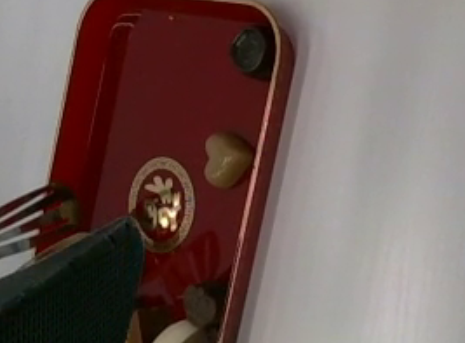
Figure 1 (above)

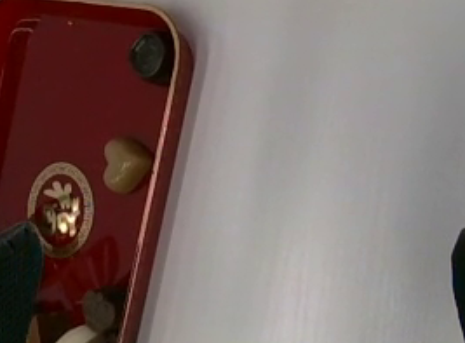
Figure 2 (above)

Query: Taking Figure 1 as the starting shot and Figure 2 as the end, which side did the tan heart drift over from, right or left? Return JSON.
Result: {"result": "right"}
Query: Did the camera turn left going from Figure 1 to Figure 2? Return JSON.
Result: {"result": "no"}
